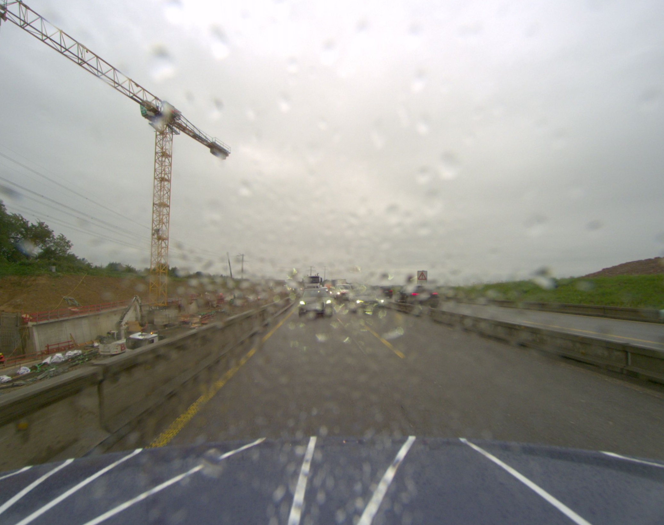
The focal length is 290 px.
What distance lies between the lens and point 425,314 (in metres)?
13.6

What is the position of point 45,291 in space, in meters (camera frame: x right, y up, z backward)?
(-43.88, -4.30, -41.57)

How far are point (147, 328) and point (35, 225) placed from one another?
49143 mm

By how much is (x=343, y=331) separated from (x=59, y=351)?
141 feet

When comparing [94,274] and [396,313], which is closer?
[396,313]

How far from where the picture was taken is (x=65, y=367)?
2583cm

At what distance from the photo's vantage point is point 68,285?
154 feet

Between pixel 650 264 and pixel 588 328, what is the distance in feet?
99.8

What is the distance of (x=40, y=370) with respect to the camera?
25743mm

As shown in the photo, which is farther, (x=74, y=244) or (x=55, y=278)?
(x=74, y=244)

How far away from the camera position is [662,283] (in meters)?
18.9

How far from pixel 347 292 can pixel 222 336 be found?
27212 mm

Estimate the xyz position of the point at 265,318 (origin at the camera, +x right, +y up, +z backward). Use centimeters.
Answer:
(-282, -236, -1184)

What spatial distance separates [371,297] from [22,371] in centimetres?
3289

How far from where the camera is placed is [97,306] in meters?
46.1

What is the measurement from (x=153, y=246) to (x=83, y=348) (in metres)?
16.0

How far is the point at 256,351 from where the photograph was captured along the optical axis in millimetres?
7445

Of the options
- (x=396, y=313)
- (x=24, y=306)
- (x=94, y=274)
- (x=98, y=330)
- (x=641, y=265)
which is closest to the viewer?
(x=396, y=313)

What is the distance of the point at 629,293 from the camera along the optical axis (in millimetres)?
19545

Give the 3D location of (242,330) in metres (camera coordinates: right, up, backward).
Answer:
(-2.63, -1.97, -8.21)

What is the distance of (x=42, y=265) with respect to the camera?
4781 centimetres

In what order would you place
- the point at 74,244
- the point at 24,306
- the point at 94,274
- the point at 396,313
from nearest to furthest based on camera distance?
1. the point at 396,313
2. the point at 24,306
3. the point at 94,274
4. the point at 74,244

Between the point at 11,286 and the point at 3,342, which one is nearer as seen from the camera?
the point at 3,342
